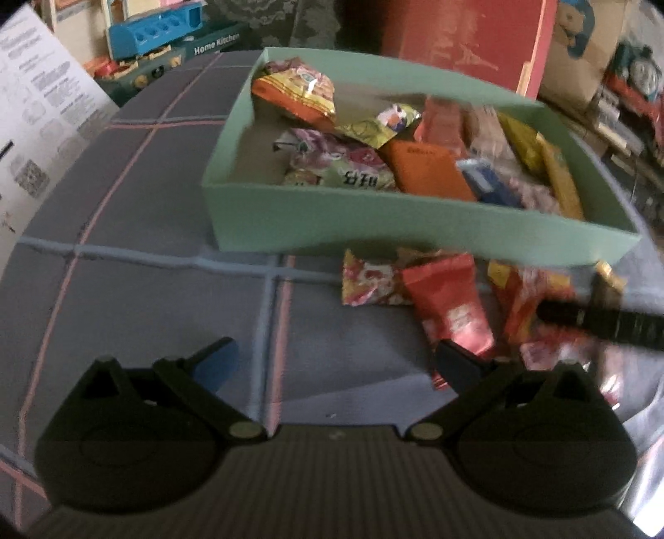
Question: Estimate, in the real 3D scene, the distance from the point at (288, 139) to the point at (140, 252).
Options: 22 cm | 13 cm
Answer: 13 cm

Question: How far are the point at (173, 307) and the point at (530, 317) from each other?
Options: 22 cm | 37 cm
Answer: 22 cm

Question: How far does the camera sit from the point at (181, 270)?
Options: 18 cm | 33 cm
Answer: 18 cm

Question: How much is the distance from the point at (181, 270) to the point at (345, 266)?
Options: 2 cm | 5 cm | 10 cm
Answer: 10 cm

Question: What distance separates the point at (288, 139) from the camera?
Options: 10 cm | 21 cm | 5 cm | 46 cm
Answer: 21 cm

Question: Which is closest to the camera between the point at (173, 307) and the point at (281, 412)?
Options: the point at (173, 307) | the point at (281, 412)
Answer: the point at (281, 412)

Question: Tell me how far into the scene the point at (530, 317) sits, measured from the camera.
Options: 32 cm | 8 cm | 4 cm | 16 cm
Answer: 16 cm

